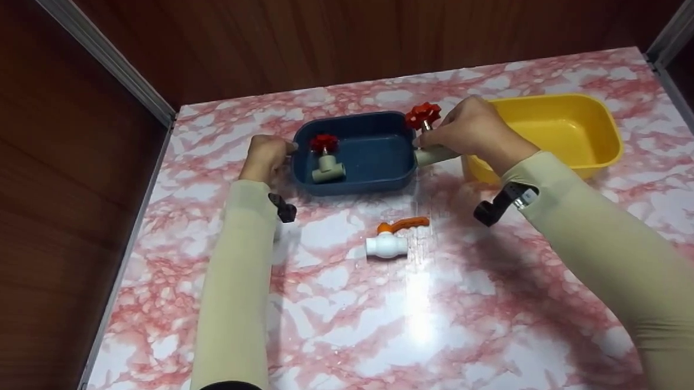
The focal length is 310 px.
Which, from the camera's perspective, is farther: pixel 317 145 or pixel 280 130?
pixel 280 130

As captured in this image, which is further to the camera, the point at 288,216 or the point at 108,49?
the point at 108,49

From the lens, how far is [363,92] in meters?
0.759

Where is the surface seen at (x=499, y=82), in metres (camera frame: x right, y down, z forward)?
(0.342, -0.254, 0.703)

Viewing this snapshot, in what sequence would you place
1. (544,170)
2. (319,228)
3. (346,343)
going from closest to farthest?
1. (544,170)
2. (346,343)
3. (319,228)

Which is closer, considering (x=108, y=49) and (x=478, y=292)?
(x=478, y=292)

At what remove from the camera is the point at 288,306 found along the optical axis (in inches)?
21.45

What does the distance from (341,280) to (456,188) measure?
27.7cm

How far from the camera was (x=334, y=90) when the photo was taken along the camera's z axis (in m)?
0.778

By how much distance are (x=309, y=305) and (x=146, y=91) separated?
669 mm

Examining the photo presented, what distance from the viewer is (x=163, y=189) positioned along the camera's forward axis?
0.719 meters

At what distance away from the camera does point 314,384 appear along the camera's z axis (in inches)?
19.04

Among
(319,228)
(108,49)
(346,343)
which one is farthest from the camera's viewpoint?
(108,49)

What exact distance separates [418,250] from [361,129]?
0.284 m

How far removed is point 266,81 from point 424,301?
0.624m

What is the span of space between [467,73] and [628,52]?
0.335 meters

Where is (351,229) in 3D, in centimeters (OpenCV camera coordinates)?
(1.0, 6.6, 59.4)

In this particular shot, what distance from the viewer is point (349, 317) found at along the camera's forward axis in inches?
20.45

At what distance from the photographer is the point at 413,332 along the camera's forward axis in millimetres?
492

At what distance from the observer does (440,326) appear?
1.605ft

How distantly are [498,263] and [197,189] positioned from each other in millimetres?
633

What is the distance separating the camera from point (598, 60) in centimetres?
68.3

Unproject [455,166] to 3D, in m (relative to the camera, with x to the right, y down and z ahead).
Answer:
(0.216, -0.057, 0.621)
